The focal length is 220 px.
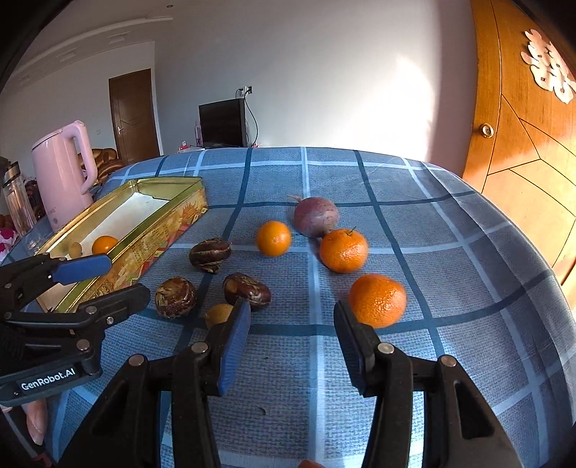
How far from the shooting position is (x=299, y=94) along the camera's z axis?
1.25 meters

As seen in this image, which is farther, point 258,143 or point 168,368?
point 258,143

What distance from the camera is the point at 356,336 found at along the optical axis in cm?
8.3

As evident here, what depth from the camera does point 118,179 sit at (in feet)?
1.29

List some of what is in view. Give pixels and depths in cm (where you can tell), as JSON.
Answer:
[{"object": "glass bottle", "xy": [16, 202]}, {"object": "wooden door", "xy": [522, 162]}, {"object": "dark screen", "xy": [223, 122], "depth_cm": 169.0}, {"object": "gold tin tray", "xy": [162, 223], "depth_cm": 23.3}, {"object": "pink kettle", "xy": [63, 173]}, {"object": "purple fruit", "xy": [316, 216], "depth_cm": 23.7}]

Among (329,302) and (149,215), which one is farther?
(149,215)

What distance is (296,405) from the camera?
0.378ft

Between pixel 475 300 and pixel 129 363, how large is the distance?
28.0 cm

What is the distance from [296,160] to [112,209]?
363 mm

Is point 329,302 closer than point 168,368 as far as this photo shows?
No

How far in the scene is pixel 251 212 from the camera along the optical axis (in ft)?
1.03

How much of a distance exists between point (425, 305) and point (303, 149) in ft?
1.13

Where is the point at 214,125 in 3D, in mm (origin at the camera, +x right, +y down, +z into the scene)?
(-741, -1181, 1807)

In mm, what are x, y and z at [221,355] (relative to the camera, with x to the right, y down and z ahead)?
(-26, 40, 72)

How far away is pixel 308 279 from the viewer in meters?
0.21

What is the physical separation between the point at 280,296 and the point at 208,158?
13.51 inches

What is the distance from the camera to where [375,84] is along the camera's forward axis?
898 millimetres

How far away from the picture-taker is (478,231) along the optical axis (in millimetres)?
222
